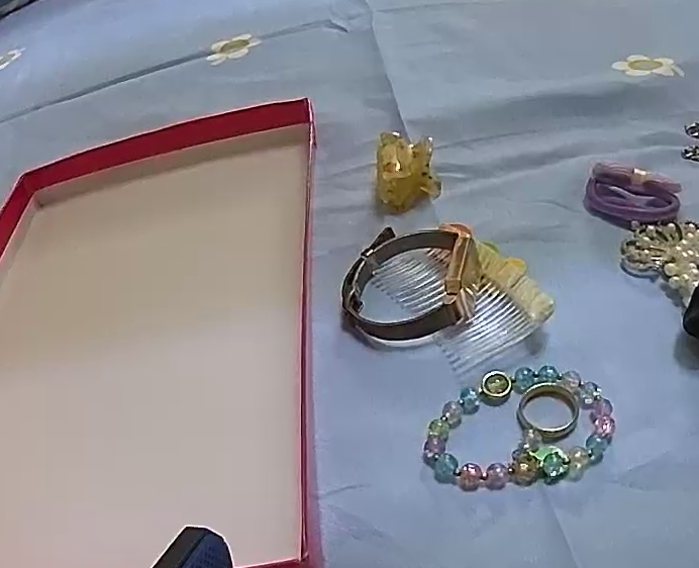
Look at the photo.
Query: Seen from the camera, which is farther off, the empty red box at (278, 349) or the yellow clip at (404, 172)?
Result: yellow clip
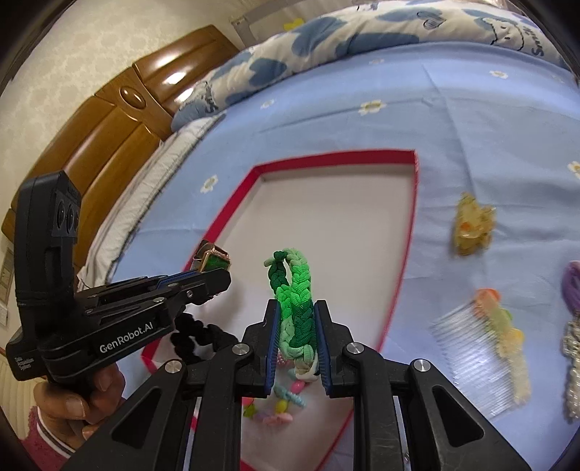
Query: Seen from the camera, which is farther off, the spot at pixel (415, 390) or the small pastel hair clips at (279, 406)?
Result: small pastel hair clips at (279, 406)
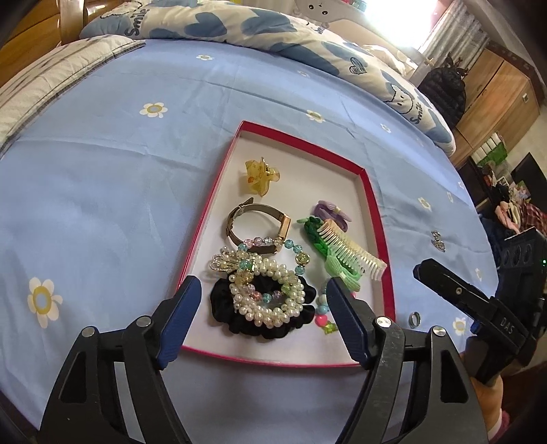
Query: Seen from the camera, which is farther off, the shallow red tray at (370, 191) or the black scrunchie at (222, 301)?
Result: shallow red tray
